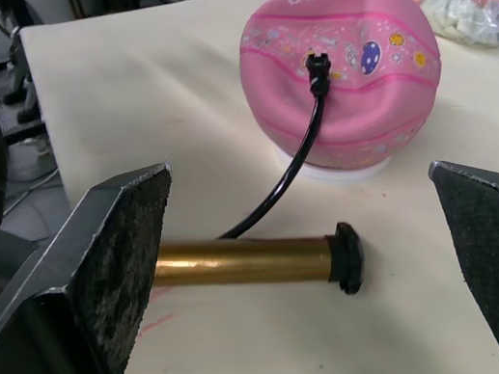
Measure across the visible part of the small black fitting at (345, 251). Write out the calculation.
Real size ≈ 4.3 cm
Endpoints: (343, 222), (348, 294)
Size in pixels = sqrt((348 - 343)^2 + (294 - 222)^2) = 72 px
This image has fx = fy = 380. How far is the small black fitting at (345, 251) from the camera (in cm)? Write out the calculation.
Depth = focal length * real size / size in pixels = 380 * 4.3 / 72 = 22.7 cm
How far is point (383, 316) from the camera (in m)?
0.22
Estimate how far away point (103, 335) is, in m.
0.06
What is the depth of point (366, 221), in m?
0.28
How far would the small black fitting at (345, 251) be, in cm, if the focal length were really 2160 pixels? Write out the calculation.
Depth = focal length * real size / size in pixels = 2160 * 4.3 / 72 = 129.0 cm
